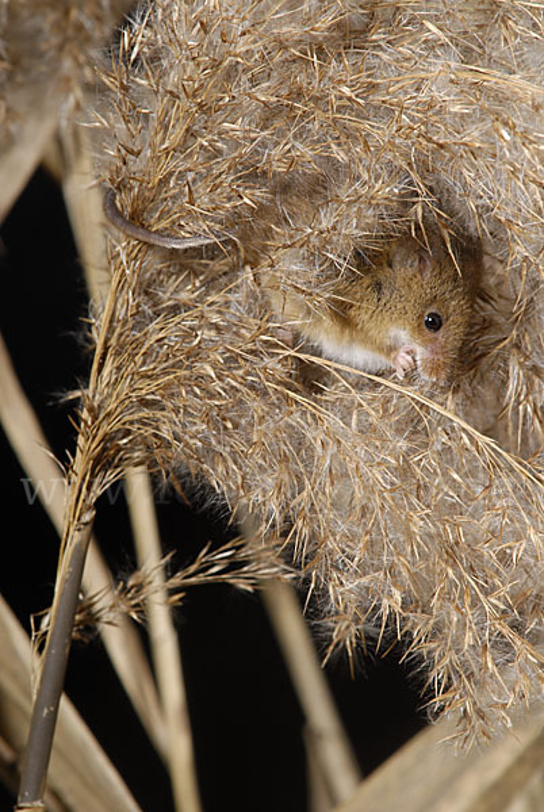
From the viewpoint of this photo, the harvest mouse near (375, 305) is 17.2 centimeters away.
Pixel (389, 440) lies at a distance from the harvest mouse near (375, 305) of about 2.6 centimeters.
The depth at pixel (416, 100) is 14.5 centimeters.
